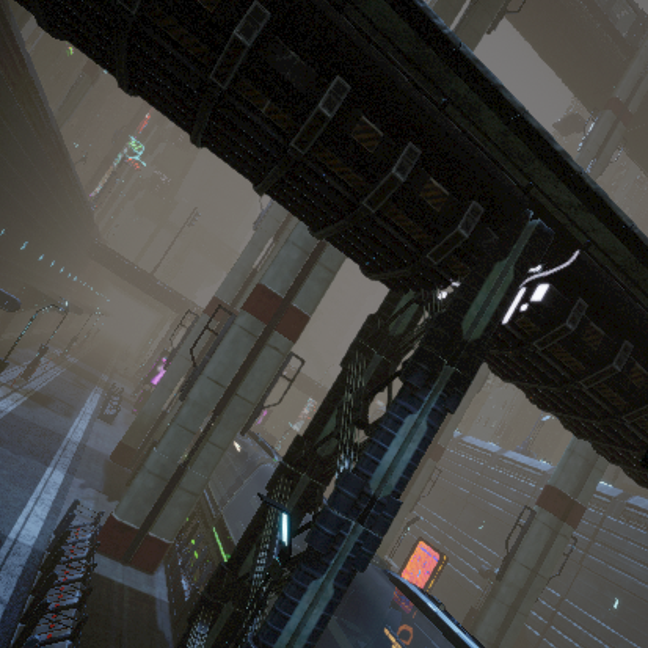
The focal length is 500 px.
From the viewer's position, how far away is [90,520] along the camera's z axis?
17.3 m

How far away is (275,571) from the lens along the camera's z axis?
302 inches

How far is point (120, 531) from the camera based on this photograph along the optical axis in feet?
50.8

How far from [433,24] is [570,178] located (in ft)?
9.72

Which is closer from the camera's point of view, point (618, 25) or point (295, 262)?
point (295, 262)

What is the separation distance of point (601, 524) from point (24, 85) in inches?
1569

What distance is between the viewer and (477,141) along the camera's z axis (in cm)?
779

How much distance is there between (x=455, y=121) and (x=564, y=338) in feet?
13.7

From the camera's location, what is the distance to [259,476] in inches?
788

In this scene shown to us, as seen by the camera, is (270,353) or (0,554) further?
(270,353)

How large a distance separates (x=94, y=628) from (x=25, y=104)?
2167 cm

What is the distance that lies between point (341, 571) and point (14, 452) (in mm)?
17144

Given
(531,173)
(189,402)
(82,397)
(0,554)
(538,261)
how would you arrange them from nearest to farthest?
(531,173)
(538,261)
(0,554)
(189,402)
(82,397)

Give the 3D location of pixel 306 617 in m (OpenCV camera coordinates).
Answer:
(-0.27, 4.65, 7.54)

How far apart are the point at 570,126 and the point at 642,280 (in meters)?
54.9

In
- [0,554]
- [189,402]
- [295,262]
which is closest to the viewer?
[0,554]

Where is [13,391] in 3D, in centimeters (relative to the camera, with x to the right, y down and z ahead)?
(-1742, 389, 2755)

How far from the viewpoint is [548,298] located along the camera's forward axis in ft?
28.1

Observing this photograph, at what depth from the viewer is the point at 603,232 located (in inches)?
330

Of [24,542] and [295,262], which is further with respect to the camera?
[295,262]

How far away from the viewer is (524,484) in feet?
128

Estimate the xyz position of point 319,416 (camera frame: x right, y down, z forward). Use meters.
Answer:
(-0.10, 1.97, 10.33)

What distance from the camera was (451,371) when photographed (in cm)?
835
